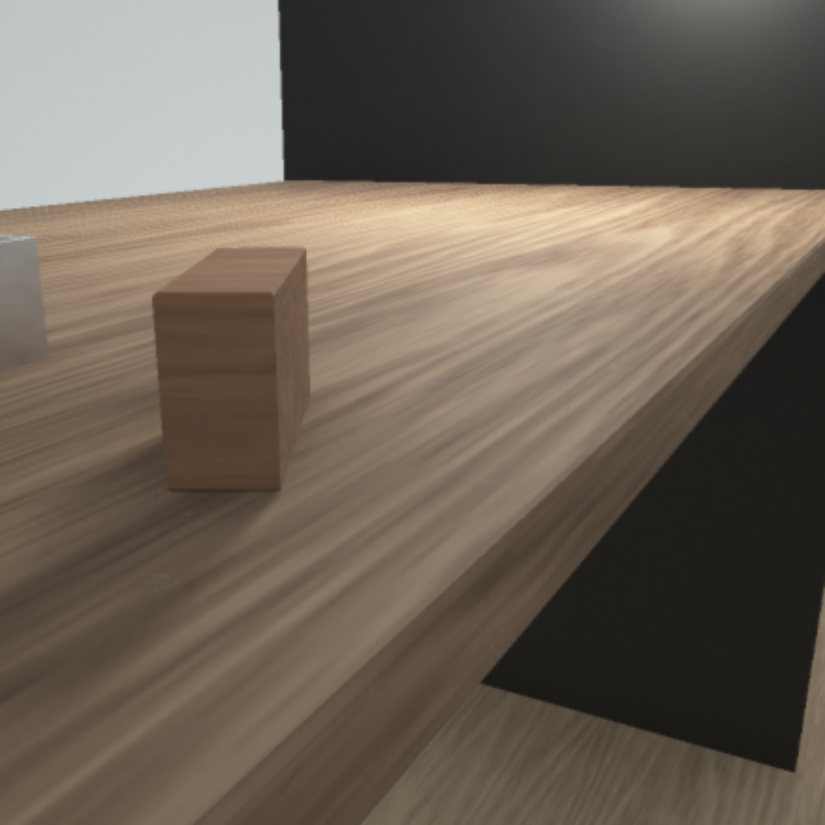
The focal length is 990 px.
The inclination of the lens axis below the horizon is 16°.
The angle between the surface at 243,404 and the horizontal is 90°.
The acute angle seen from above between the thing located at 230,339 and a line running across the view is 89°.
